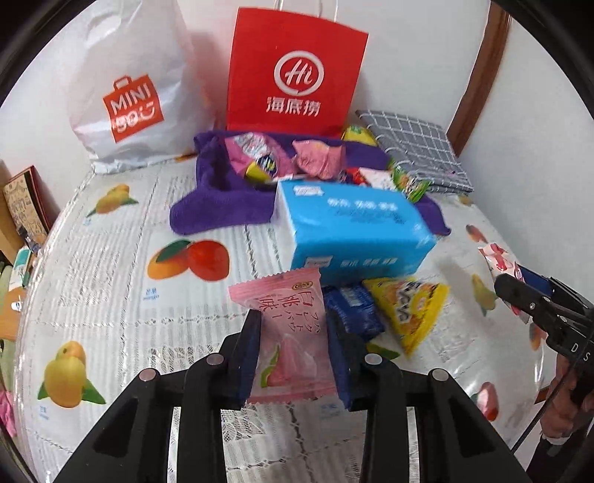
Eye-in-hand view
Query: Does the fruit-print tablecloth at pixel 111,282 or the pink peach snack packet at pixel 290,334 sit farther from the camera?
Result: I think the fruit-print tablecloth.
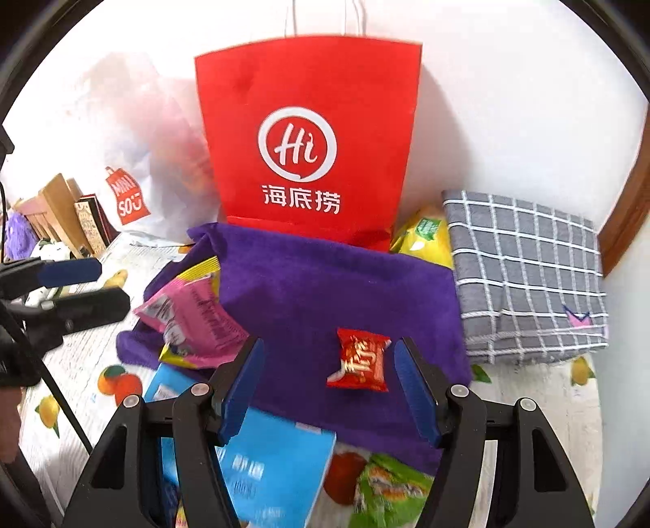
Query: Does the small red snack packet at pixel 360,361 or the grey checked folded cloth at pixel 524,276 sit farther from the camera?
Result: I think the grey checked folded cloth.
